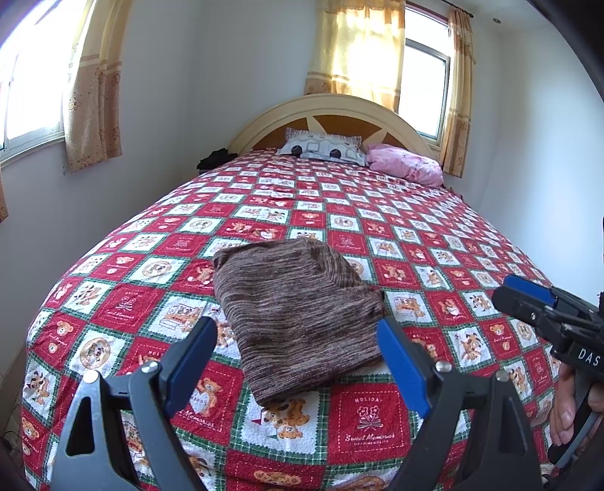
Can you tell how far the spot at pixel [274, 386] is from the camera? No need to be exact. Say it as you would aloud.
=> Twenty centimetres
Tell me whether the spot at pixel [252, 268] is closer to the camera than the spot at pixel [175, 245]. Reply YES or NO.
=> YES
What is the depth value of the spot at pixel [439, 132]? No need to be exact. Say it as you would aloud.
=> One hundred fifty-nine centimetres
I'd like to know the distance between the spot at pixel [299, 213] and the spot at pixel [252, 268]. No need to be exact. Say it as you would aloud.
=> Thirty-four centimetres
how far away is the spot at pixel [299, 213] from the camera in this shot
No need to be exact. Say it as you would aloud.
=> Sixty-three centimetres
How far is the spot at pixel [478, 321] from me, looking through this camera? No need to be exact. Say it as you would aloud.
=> Thirty-one centimetres
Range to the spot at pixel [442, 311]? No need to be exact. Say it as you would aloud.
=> Thirty-four centimetres
